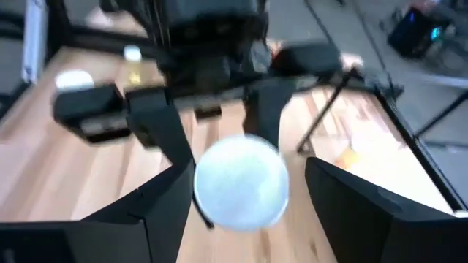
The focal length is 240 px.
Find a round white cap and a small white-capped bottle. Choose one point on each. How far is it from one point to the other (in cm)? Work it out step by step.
Round white cap: pixel (241, 183), depth ≈ 11.0 cm
Small white-capped bottle: pixel (132, 54), depth ≈ 41.5 cm
Difference in the image plane ≈ 23.8 cm
Depth difference = 41.5 − 11.0 = 30.5 cm
Total distance = √(difference in the image plane² + depth difference²) = √(23.8² + 30.5²) = 38.7 cm
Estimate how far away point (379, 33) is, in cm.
347.9
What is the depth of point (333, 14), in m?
3.601
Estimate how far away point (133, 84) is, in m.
0.448
